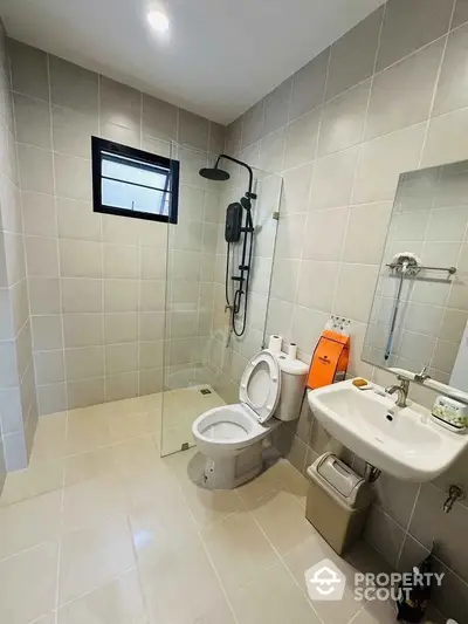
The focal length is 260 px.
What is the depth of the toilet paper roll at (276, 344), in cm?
185.6
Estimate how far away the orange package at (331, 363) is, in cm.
146.7
